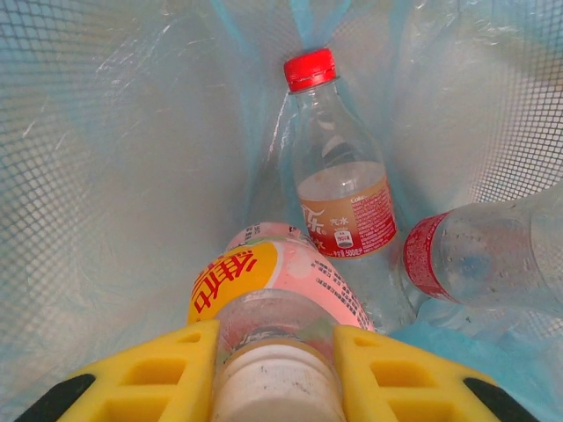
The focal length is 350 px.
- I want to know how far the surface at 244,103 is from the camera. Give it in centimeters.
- 18.9 centimeters
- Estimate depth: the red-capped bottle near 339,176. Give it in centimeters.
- 21.8 centimeters
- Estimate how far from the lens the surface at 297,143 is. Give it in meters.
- 0.225 meters
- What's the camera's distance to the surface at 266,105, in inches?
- 7.8 inches
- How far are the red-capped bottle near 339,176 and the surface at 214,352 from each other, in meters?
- 0.163 meters
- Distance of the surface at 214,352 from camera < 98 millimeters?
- yes
